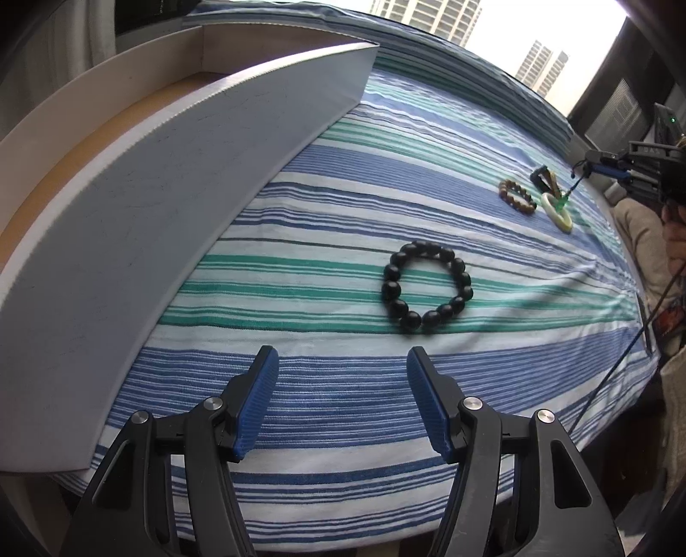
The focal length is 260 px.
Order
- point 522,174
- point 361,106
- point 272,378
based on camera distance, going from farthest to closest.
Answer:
point 522,174, point 361,106, point 272,378

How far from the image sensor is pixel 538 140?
0.558 meters

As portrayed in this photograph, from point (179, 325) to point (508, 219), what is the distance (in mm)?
335

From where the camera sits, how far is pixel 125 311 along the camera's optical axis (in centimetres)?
9.7

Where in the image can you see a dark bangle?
(543, 178)

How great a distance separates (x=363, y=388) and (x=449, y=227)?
162 mm

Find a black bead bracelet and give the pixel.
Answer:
[427,286]

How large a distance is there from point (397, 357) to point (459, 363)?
48mm

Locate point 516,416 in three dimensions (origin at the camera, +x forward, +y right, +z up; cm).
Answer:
(6.9, 6.2, -4.7)

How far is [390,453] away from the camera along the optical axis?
12.5 centimetres

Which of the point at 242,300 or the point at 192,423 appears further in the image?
the point at 242,300

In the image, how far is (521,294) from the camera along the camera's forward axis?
0.200 metres

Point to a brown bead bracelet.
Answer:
[518, 196]

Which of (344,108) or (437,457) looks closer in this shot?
(437,457)

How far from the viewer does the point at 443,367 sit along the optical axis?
0.157 meters

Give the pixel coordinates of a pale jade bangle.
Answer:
[558, 214]

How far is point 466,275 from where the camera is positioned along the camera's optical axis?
0.190 metres

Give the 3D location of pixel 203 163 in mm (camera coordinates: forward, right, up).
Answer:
(110, -69, 61)

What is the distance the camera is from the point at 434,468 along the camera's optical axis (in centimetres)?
12.3

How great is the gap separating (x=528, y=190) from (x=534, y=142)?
0.391 metres

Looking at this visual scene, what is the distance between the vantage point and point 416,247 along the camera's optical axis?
191mm

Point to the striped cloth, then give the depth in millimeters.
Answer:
(343, 386), 138 millimeters

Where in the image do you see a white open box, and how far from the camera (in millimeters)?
[172,193], 100 millimeters
